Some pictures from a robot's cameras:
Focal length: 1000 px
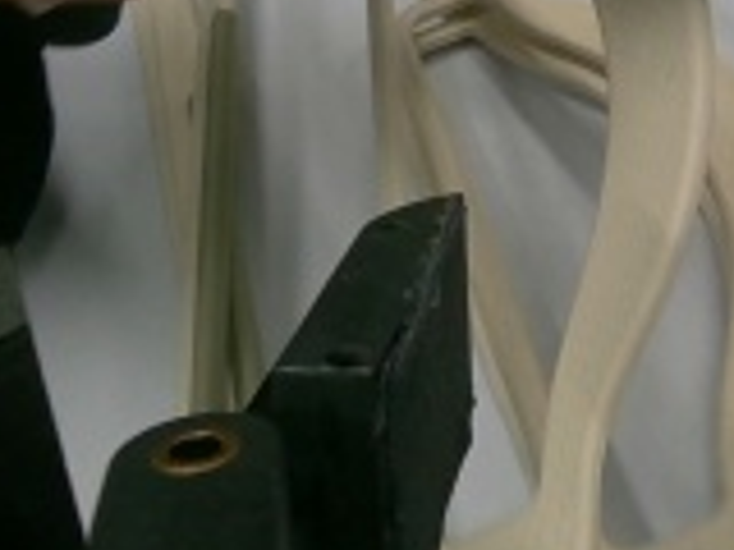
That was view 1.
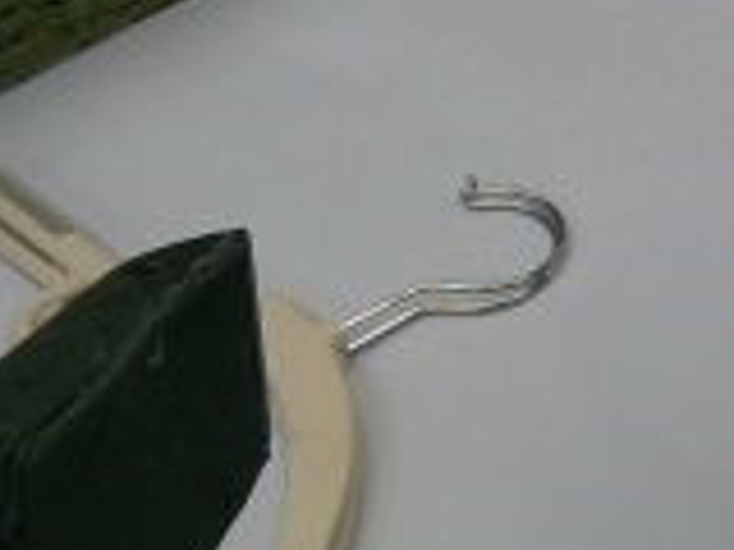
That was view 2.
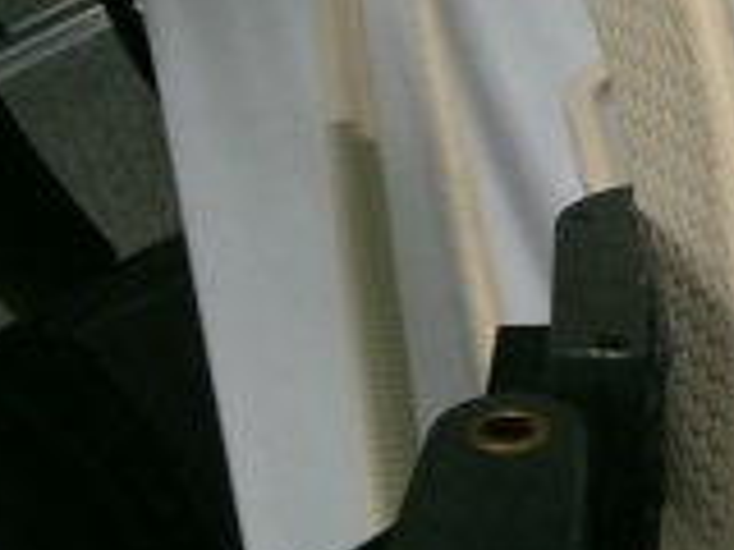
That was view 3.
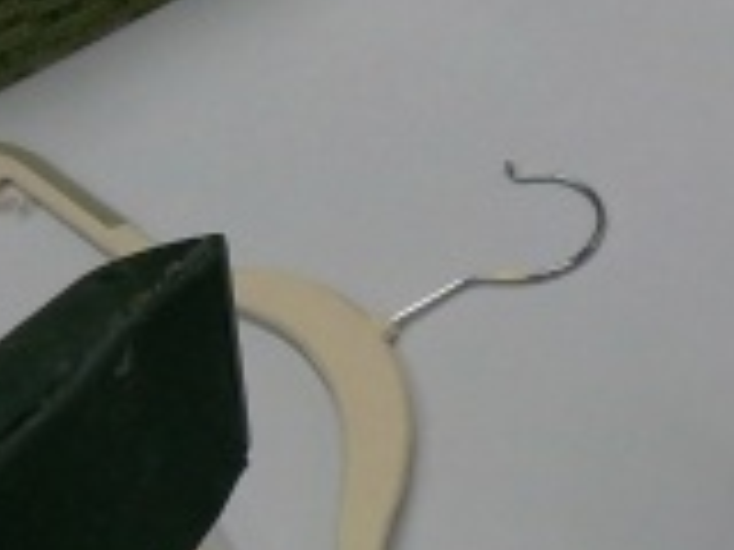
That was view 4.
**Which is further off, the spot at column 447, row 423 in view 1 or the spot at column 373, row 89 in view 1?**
the spot at column 373, row 89 in view 1

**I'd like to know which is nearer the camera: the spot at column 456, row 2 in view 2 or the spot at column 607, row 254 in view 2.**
the spot at column 607, row 254 in view 2

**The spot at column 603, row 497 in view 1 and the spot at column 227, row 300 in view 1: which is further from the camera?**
the spot at column 227, row 300 in view 1

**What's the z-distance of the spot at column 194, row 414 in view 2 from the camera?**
0.088 m

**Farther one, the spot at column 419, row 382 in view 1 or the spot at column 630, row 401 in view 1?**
the spot at column 630, row 401 in view 1

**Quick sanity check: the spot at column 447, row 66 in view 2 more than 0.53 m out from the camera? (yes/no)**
no

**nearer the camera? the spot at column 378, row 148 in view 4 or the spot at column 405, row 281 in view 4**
the spot at column 405, row 281 in view 4

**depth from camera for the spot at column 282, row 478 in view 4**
0.272 m

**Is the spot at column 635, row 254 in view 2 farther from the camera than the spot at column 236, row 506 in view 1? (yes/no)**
yes

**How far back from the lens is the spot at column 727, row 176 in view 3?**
0.081 m

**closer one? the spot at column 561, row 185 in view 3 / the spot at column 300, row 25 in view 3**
the spot at column 561, row 185 in view 3

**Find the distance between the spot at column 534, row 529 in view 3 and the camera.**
0.061 m

